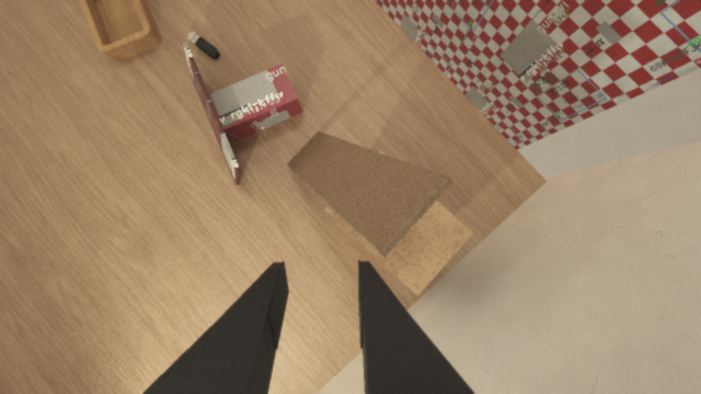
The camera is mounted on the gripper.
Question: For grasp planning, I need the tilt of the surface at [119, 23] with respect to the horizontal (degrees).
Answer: 0

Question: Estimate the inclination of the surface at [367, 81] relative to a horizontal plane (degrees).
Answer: 0

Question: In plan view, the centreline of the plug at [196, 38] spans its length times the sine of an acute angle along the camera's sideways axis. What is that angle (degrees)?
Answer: 48

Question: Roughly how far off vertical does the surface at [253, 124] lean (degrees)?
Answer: 1

